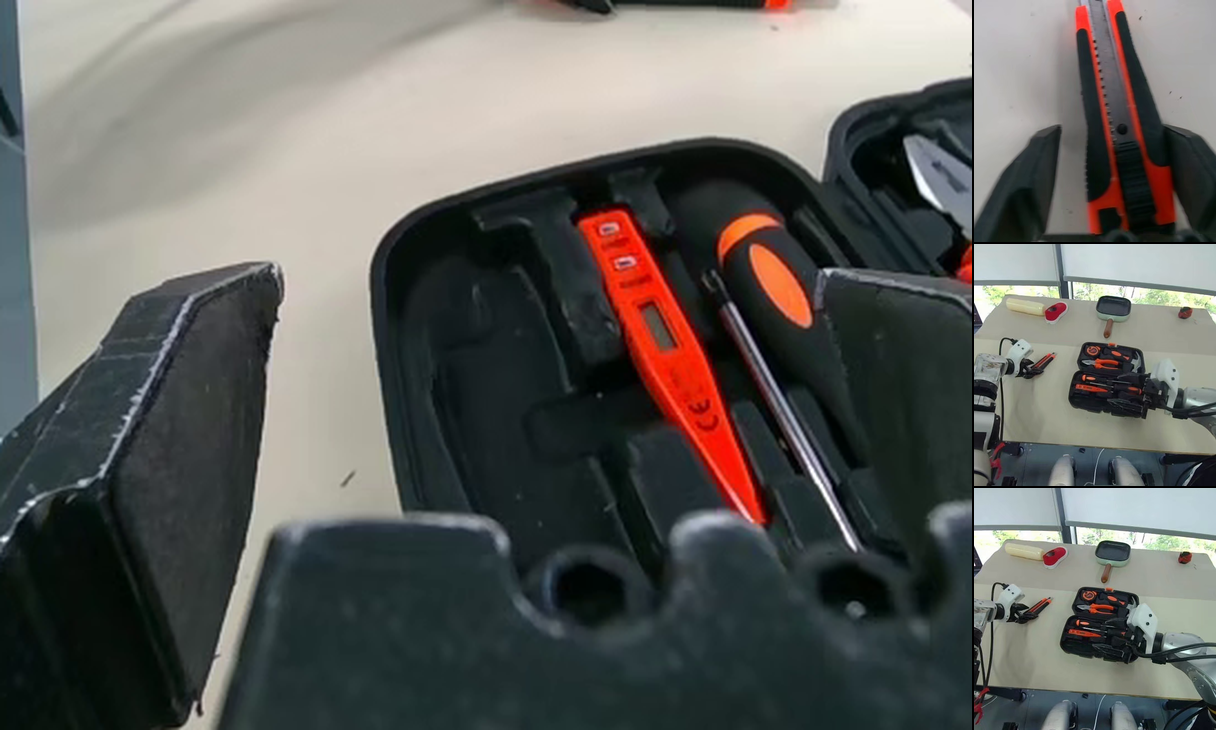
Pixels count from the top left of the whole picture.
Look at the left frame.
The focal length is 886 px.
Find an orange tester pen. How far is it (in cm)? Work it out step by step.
Position in the image: (671, 360)
Edge pixels: (646, 384), (707, 353)
Size in the image = √((707 - 646)² + (384 - 353)²) = 68 px
Physical size ≈ 1.9 cm
Distance = focal length × physical size / size in the image = 886 × 1.9 / 68 = 24.8 cm
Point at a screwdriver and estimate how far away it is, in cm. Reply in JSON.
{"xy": [771, 294], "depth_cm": 24.7}
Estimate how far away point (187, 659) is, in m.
0.067
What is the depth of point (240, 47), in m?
0.372
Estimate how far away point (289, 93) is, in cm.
35.0
